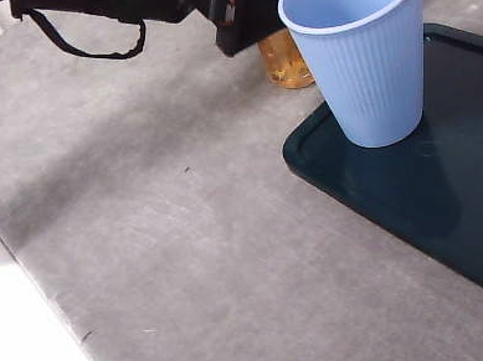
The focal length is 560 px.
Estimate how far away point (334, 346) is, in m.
0.321
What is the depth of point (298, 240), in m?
0.375
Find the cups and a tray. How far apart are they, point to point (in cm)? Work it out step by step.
Cups: at (360, 51), depth ≈ 31.2 cm
Tray: at (469, 218), depth ≈ 33.0 cm
Offset in the image plane ≈ 11.4 cm
Depth offset = 33.0 − 31.2 = 1.8 cm
Total distance = √(offset in the image plane² + depth offset²) = √(11.4² + 1.8²) = 11.5 cm
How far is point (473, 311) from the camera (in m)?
0.302
